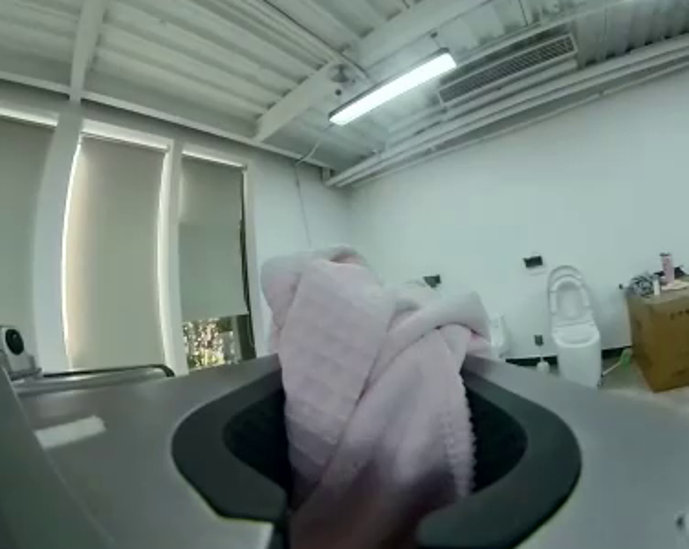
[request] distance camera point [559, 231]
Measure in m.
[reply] ~2.079 m
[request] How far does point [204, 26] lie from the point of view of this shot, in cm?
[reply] ~128.5 cm
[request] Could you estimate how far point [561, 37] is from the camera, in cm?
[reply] ~117.0 cm
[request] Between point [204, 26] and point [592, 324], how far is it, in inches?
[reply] ~142.5 in
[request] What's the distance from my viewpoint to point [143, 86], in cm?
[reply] ~169.8 cm
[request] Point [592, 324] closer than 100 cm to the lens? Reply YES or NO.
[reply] NO
